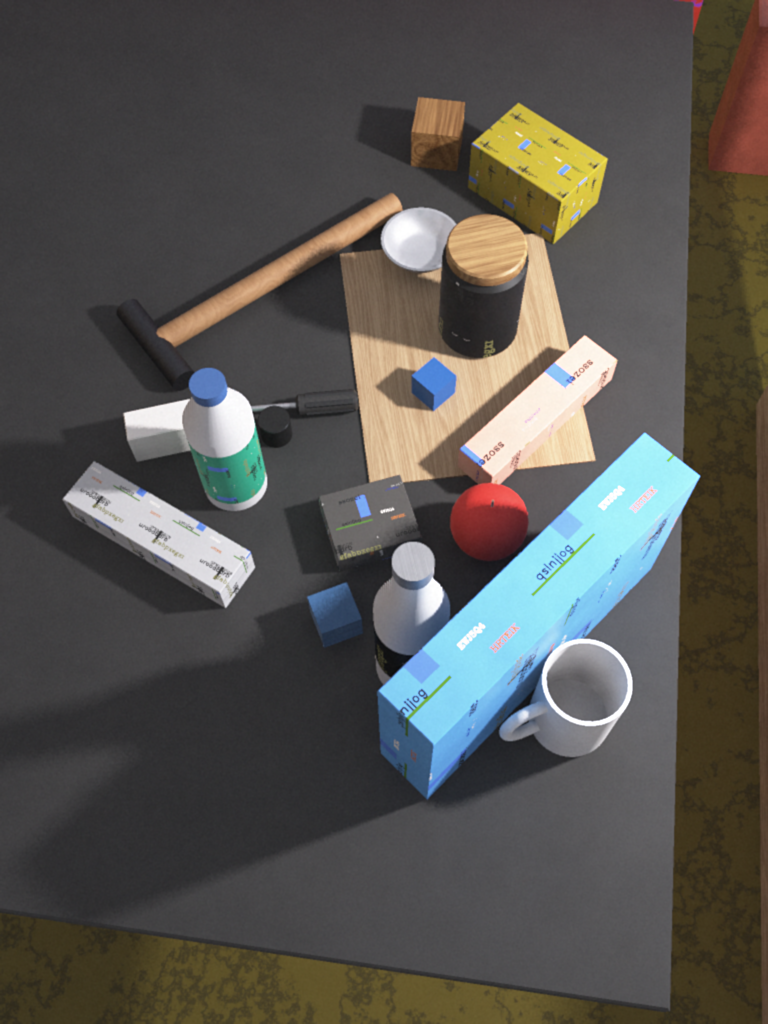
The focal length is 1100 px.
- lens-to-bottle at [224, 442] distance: 93.6 centimeters.
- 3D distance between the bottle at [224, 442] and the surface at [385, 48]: 63.8 centimeters.
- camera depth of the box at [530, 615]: 80.3 centimeters.
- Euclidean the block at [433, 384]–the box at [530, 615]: 33.8 centimeters.
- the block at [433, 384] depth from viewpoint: 106.9 centimeters.
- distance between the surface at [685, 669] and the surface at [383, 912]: 114.5 centimeters.
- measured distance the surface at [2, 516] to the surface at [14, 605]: 9.4 centimeters.
